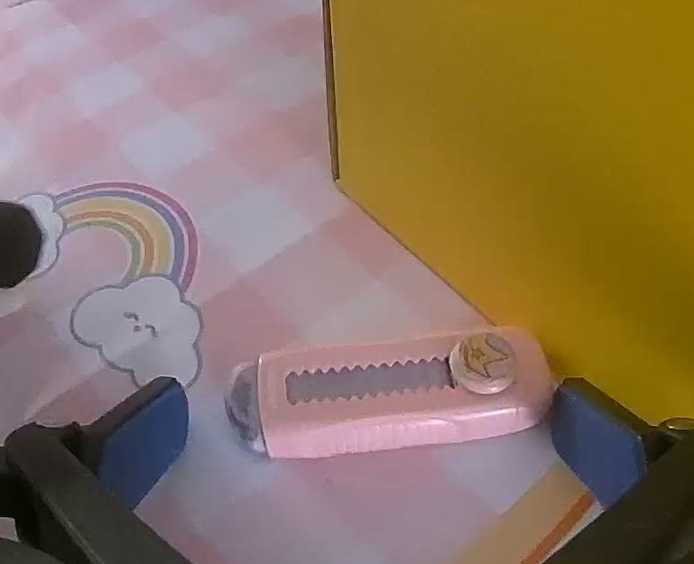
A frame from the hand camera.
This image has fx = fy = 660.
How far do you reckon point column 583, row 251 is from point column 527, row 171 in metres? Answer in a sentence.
My estimate is 0.020 m.
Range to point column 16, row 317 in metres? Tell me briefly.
0.182 m.
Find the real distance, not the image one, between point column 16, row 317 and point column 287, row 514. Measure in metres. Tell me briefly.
approx 0.100 m
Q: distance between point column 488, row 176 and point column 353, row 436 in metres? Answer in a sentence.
They're about 0.065 m apart.
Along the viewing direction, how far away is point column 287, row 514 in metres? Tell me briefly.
Approximately 0.146 m.
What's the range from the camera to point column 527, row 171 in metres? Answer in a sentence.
It's 0.131 m away.
